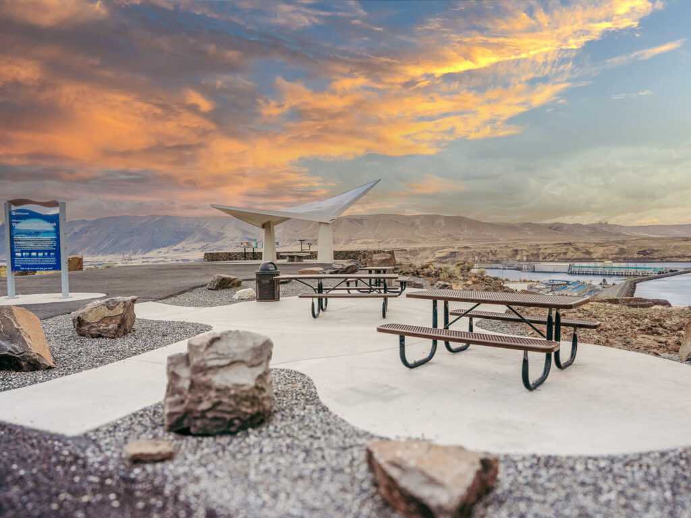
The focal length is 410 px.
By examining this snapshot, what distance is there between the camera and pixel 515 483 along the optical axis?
201 cm

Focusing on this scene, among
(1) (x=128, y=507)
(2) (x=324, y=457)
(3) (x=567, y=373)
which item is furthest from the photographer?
(3) (x=567, y=373)

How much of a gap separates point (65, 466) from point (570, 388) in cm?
358

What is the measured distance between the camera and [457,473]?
1829 mm

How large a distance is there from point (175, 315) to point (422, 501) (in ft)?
20.9

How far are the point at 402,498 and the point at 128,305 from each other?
494 cm

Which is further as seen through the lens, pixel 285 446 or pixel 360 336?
pixel 360 336

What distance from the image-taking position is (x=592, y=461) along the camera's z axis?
2.21 m

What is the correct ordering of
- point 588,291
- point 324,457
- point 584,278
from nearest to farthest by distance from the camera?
point 324,457 < point 588,291 < point 584,278

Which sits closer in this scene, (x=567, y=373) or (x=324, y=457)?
(x=324, y=457)

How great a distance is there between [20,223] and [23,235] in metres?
0.25

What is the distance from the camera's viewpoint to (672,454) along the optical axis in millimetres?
2281

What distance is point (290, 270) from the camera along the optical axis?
18.5m

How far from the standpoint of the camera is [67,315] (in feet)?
22.9

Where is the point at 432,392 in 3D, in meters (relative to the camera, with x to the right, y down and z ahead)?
(0.70, 1.06, 3.25)

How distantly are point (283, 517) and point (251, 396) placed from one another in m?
0.85

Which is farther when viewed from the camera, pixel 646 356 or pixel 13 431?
pixel 646 356

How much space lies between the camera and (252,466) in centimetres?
216

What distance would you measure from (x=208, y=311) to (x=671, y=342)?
778 cm

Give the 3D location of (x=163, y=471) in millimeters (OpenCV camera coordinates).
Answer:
(-957, 1116, 2139)

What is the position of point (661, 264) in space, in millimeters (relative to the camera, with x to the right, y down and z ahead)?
(32535, 521, 41844)

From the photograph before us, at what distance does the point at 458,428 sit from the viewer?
8.49ft

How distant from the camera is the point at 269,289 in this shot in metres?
8.50
